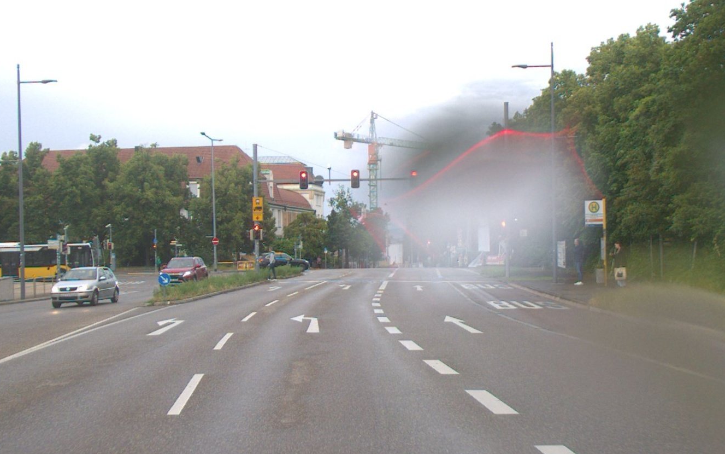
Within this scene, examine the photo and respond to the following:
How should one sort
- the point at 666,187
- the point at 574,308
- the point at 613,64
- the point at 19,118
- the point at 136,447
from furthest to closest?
the point at 613,64 → the point at 19,118 → the point at 666,187 → the point at 574,308 → the point at 136,447

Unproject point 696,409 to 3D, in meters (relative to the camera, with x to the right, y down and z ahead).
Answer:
(3.29, 1.70, 8.57)

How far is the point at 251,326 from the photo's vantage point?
18.2m

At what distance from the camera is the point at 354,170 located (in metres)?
52.8

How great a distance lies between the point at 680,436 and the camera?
24.3 feet

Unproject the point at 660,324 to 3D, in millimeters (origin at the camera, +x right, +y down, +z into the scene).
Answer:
(6137, 1907, 18003)

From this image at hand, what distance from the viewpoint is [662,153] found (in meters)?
33.0

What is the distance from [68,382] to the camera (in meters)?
10.7

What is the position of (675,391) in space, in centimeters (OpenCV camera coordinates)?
(355, 178, 989)

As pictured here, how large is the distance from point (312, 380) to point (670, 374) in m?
4.55

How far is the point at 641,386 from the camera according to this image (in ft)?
33.2

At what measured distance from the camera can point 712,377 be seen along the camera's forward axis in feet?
36.2

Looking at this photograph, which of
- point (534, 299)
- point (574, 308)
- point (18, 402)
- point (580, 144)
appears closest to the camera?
point (18, 402)

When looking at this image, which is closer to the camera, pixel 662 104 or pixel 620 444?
pixel 620 444

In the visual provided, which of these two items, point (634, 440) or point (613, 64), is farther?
point (613, 64)

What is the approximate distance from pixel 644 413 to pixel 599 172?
3322 centimetres

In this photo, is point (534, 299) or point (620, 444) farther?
point (534, 299)

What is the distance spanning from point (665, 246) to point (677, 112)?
7949mm

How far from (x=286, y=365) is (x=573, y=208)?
104 feet

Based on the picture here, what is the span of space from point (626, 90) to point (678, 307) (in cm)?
2665

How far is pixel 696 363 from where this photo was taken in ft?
40.4

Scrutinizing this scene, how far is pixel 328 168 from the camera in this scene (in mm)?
52661

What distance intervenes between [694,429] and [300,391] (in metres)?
4.21
